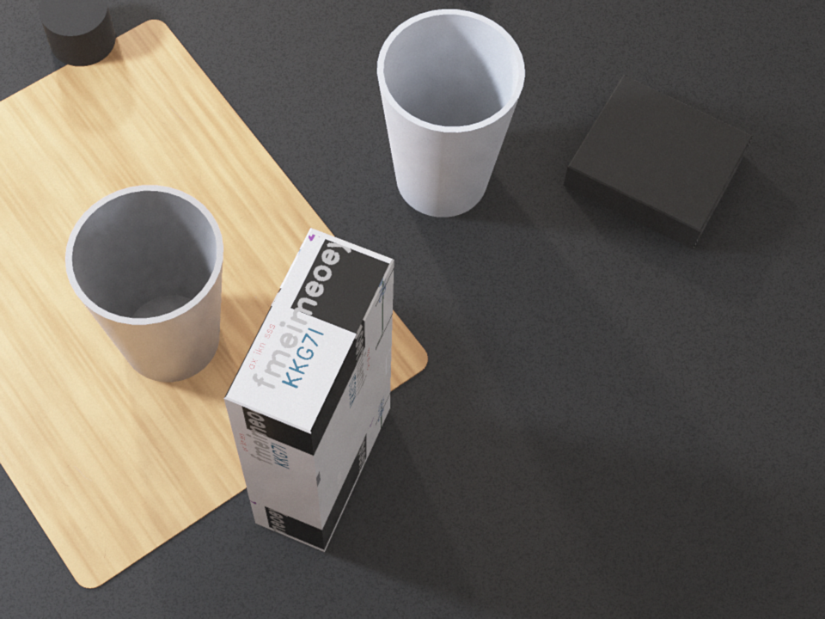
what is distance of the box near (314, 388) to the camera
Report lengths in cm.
Approximately 56.9 centimetres.

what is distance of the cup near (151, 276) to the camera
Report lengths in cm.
Approximately 75.0 centimetres.

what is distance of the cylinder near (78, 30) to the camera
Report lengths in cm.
Approximately 80.9 centimetres.

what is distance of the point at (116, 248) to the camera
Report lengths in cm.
Approximately 71.6 centimetres.

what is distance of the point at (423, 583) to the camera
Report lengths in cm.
Approximately 71.0 centimetres.

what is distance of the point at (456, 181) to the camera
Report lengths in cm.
Approximately 75.5 centimetres.

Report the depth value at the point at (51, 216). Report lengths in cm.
Approximately 79.1 centimetres.

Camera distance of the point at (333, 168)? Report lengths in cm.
Approximately 81.0 centimetres.

